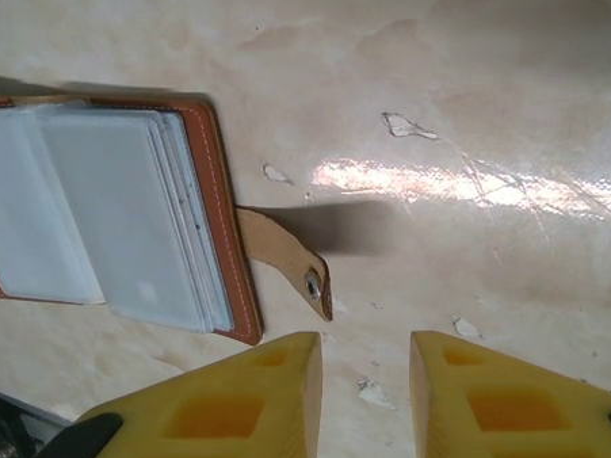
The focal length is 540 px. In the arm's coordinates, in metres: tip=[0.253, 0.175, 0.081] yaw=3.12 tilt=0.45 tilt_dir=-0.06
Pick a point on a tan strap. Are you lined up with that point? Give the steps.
Tan strap: pixel (271, 244)
Going straight down, the gripper lands at: (474, 182)
Gap right in the image ≈ -0.070 m
Gap up in the image ≈ -0.041 m
Image right, in the arm's axes = (cos(yaw), sin(yaw)) = (cos(3.12), sin(3.12)) = (-1.000, 0.022)
Image up, in the arm's axes = (-sin(yaw), cos(yaw)) = (-0.022, -1.000)
Move = gap right × image right + gap up × image up = -0.070 × (-1.000, 0.022) + (-0.041) × (-0.022, -1.000) = (0.071, 0.039) m
New position = tip + move = (0.253, 0.175) + (0.071, 0.039) = (0.324, 0.214) m
Distance to move = √(0.071² + 0.039²) = 0.081 m
Lined up (within 0.02 m)? 0.081 ≥ 0.02, so no
